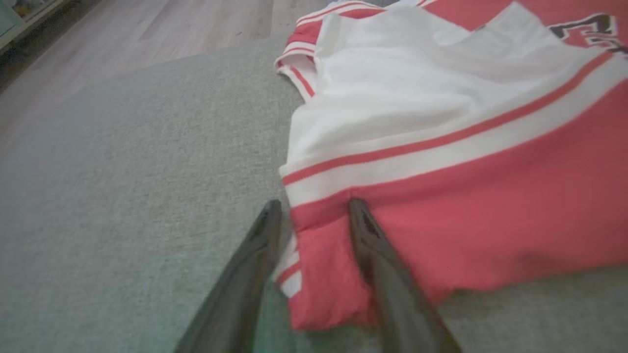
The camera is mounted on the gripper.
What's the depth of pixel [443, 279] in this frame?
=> 3.0 in
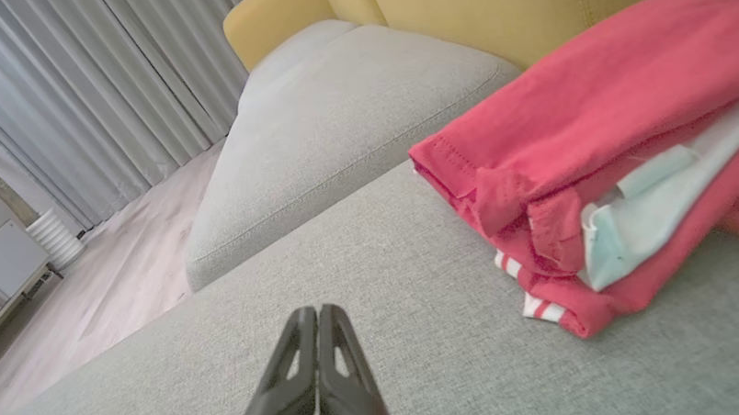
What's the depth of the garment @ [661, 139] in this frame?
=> 7.2 in
